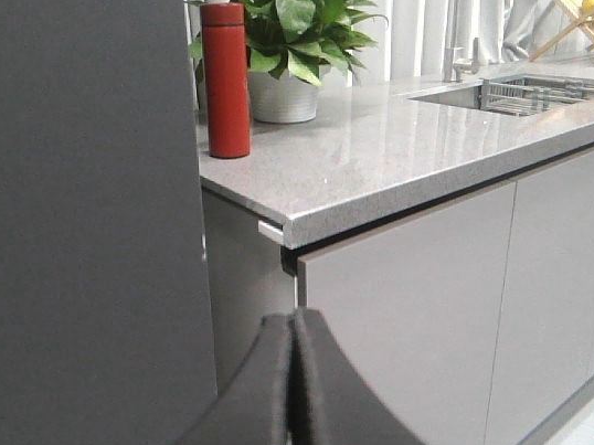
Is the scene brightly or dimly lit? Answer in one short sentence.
The scene is brightly lit.

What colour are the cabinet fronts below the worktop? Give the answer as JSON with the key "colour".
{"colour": "light grey"}

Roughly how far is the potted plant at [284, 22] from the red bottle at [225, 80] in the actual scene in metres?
Looks like 0.189 m.

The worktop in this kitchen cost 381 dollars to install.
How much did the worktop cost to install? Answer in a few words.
381 dollars

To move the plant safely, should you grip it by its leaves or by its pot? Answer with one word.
Pot

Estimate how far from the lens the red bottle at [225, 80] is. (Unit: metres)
It's roughly 0.812 m from the lens.

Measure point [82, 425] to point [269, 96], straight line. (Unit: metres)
I get 0.777 m.

